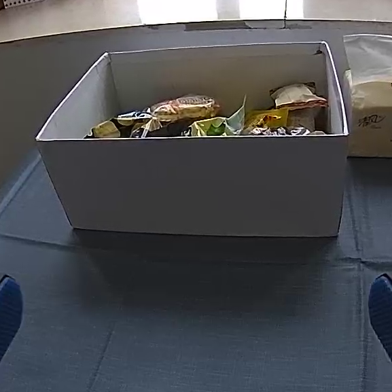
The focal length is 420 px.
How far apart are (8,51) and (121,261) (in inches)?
18.12

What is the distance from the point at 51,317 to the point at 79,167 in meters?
0.15

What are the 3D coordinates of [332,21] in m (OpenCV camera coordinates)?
(0.184, -0.228, 0.501)

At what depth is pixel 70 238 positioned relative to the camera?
0.44 metres

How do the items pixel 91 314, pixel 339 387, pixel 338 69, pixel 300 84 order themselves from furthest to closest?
pixel 338 69 > pixel 300 84 > pixel 91 314 > pixel 339 387

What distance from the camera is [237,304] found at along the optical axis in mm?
357

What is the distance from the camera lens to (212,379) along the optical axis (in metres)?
0.31

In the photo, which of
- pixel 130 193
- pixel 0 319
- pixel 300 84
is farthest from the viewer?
pixel 300 84

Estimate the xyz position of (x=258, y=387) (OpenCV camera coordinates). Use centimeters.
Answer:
(4.7, 14.8, 29.6)

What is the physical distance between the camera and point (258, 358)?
12.38 inches

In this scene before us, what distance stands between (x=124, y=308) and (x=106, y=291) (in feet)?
0.09

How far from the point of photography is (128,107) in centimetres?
57.0

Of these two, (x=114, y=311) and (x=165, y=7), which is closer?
(x=114, y=311)

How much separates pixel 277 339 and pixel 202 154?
16.7 centimetres

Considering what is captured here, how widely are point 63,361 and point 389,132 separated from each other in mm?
415

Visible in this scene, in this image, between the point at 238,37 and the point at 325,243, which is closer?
the point at 325,243

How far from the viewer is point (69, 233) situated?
0.45 metres

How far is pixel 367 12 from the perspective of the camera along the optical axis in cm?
51.2

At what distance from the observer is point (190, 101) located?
47.7 cm

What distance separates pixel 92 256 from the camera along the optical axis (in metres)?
0.42

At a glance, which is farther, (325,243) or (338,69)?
(338,69)

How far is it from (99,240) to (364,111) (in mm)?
323

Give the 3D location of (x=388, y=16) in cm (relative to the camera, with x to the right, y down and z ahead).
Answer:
(26.8, -24.2, 49.5)
